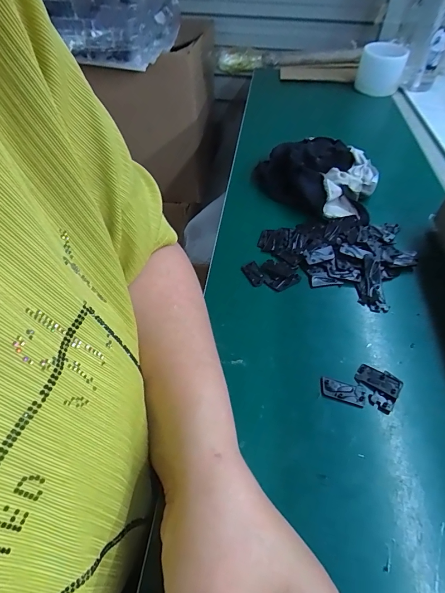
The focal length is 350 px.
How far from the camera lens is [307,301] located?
0.346 m

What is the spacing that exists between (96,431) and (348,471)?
0.177m

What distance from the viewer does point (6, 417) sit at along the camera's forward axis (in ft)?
0.444

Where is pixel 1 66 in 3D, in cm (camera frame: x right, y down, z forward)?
(-8.6, -9.0, 13.6)

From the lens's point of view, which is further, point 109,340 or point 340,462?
point 340,462

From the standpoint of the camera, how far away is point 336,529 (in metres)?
0.220

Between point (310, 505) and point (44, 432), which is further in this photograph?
point (310, 505)

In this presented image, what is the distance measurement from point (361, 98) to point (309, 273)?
0.532m

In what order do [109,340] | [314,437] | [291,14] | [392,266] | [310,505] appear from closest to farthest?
[109,340], [310,505], [314,437], [392,266], [291,14]

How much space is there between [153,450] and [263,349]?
134 millimetres

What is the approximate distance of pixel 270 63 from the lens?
0.833 meters

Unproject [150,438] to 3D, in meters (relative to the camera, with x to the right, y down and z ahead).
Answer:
(-0.043, 0.084, 0.207)

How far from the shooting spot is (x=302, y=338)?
313 mm

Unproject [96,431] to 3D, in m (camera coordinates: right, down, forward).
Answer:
(-0.059, 0.063, 0.164)

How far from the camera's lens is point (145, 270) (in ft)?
0.865

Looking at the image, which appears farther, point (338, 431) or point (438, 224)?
point (438, 224)

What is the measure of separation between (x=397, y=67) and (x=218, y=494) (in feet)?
2.578

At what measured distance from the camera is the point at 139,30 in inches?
28.27

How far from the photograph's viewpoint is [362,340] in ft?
1.032

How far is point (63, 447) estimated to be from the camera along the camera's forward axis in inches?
5.84

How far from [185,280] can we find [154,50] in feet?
2.435

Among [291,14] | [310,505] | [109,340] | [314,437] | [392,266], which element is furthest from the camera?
[291,14]

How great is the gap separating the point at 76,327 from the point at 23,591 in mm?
101
